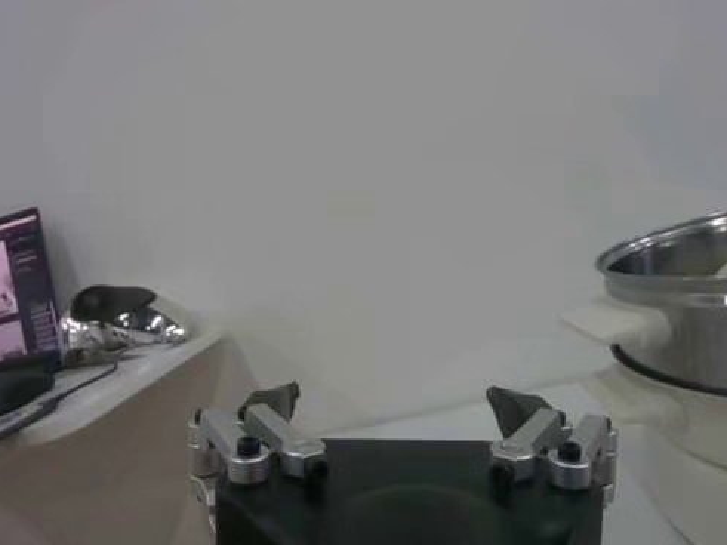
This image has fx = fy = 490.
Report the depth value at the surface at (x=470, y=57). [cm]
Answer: 65 centimeters
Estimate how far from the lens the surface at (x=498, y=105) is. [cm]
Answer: 66 centimeters
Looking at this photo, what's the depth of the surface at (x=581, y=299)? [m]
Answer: 0.68 meters
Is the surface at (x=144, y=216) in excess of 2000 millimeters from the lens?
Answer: no
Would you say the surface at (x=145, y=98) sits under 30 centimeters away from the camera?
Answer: no
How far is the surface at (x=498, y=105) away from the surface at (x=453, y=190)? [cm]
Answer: 13 centimeters
